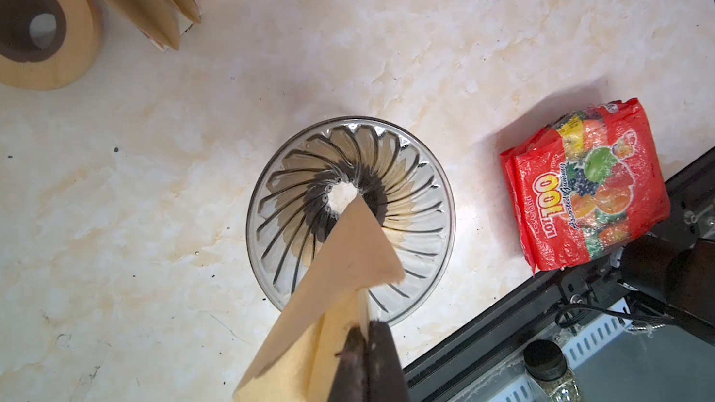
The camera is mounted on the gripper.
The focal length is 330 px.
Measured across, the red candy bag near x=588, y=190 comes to 160mm.
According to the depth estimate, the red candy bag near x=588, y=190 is 352mm from the camera.
